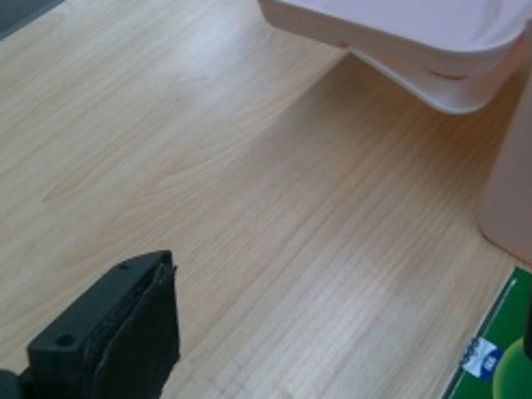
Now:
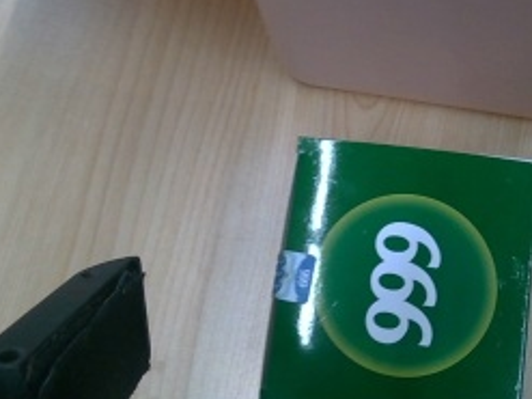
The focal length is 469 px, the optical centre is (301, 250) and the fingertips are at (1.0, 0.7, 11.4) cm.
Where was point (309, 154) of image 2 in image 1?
[518, 279]
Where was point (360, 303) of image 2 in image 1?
out of view
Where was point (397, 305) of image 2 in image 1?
out of view
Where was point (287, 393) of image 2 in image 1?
out of view
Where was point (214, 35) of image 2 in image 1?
[430, 178]
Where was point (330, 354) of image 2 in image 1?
out of view
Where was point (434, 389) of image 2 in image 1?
out of view
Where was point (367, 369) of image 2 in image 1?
out of view
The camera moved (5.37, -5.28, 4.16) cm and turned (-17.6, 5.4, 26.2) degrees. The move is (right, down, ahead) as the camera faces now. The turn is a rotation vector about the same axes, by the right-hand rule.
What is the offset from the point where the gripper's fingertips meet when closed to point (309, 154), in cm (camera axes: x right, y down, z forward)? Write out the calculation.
Match in image 1: (518, 279)
Lens distortion: small
Corrected for the turn = (518, 279) rotated by (17.6, -5.4, -26.2) degrees = (436, 46)
Parallax in x = 436 - 309 = 127 px
Pixels from centre = 436 - 301 = 135 px
Depth = (focal length * move right - pixels from centre * move ahead) / parallax = (469 * 5.37 - 135 * 4.16) / 127 = (2518.53 - 561.6) / 127 = 1956.93 / 127 = 15.4 cm
Right of the camera = (x - centre x) * depth / focal length = (309 - 301) * 15.4 / 469 = 0.3 cm
Down from the camera = (y - centre y) * depth / focal length = (154 - 250) * 15.4 / 469 = -3.2 cm
From the fingertips = (right, down, depth) - fingertips = (0.3, -3.2, 15.4) - (1.0, 0.7, 11.4) = (-0.7, -3.9, 4.0) cm
Between the fingers? no
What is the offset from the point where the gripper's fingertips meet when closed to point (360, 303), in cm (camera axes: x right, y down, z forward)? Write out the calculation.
Match in image 1: out of view, so can't triangulate
Depth by eye: about 14.1 cm
Right of the camera = (x - centre x) * depth / focal length = (360 - 301) * 14.1 / 469 = 1.8 cm
Down from the camera = (y - centre y) * depth / focal length = (303 - 250) * 14.1 / 469 = 1.6 cm
From the fingertips = (right, down, depth) - fingertips = (1.8, 1.6, 14.1) - (1.0, 0.7, 11.4) = (0.8, 0.9, 2.7) cm
Between the fingers? no
